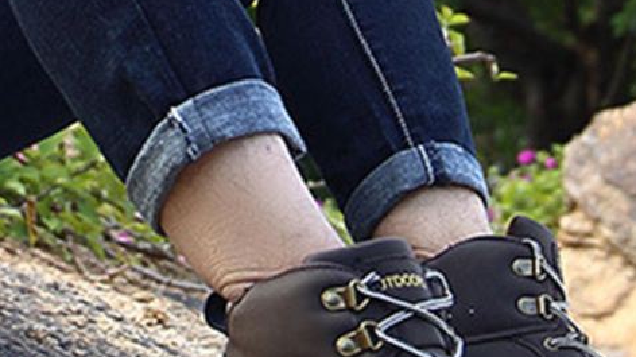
The rolled jeans cuff near column 204, row 136 appears at a camera distance of 1.4 m.
